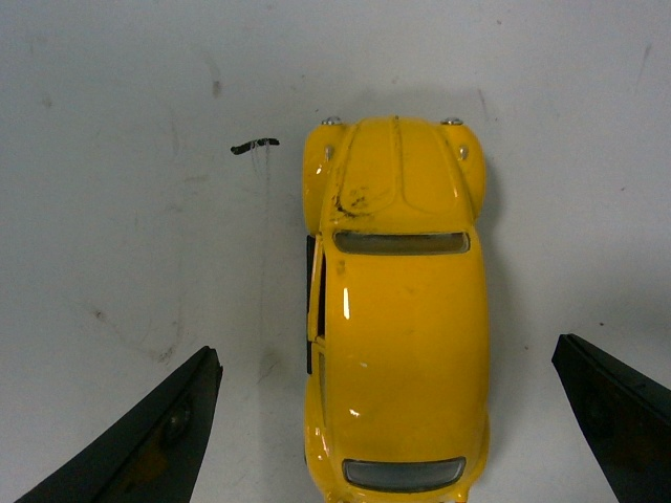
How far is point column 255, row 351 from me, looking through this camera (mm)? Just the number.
118
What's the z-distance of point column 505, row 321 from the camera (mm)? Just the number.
121
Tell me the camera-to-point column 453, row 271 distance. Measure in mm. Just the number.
88
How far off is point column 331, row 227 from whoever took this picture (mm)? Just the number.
92
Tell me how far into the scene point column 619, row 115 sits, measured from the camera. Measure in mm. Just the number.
129
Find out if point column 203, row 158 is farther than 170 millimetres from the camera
No
